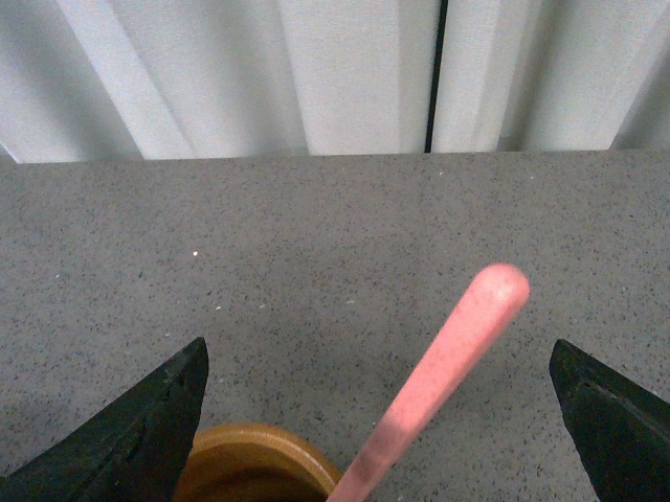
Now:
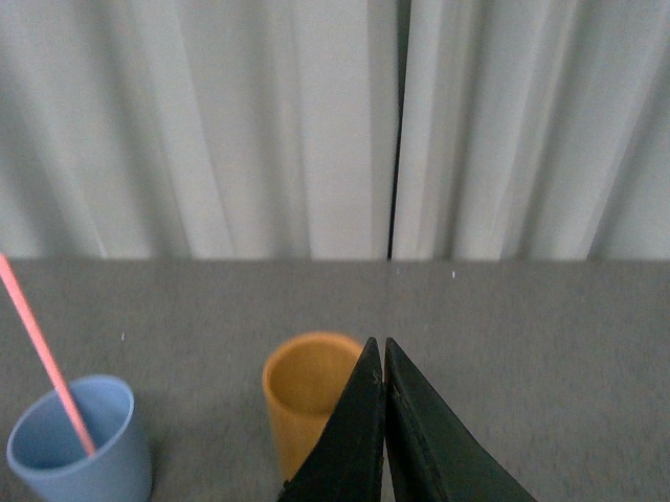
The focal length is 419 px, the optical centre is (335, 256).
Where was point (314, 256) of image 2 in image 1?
[313, 152]
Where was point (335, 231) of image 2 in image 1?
[339, 109]
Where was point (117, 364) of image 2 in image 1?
[3, 347]
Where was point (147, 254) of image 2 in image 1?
[75, 158]
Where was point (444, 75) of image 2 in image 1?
out of view
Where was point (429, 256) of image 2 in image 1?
[494, 144]
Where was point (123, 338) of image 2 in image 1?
[19, 299]
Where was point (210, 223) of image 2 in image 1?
[144, 105]
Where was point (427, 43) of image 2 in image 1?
out of view
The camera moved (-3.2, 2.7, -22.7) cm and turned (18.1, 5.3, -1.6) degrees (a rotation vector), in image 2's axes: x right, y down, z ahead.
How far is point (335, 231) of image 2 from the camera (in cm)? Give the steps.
Same point in image 1: (339, 109)
Lens distortion: small
Without the rotation = (339, 109) rotated by (-18.1, -5.3, 1.6) degrees = (303, 246)
Shift in x = 303 - 335 = -32 px
Pixels from centre = 303 - 335 = -32 px
Depth = (focal length * move right - pixels from centre * move ahead) / shift = (419 * (-3.2) - (-32) * (-22.7)) / (-32) = (-1340.8 - 726.4) / (-32) = -2067.2 / (-32) = 64.6 cm
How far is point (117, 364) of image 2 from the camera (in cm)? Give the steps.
Same point in image 1: (3, 347)
Lens distortion: small
Without the rotation = (3, 347) rotated by (-18.1, -5.3, 1.6) degrees = (-124, 505)
Shift in x = -124 - 117 = -241 px
Pixels from centre = -124 - 335 = -459 px
Depth = (focal length * move right - pixels from centre * move ahead) / shift = (419 * (-3.2) - (-459) * (-22.7)) / (-241) = (-1340.8 - 10419.3) / (-241) = -11760.1 / (-241) = 48.8 cm
